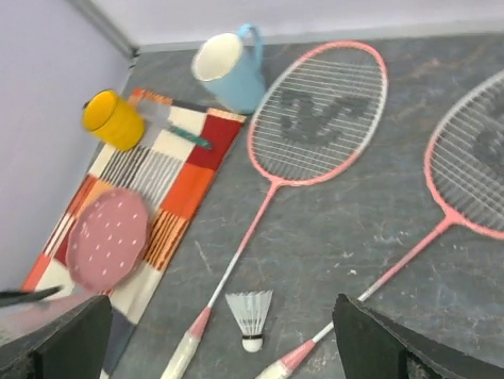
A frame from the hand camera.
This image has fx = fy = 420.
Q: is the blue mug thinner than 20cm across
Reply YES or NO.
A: YES
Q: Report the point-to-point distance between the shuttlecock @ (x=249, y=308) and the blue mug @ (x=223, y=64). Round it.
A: 37cm
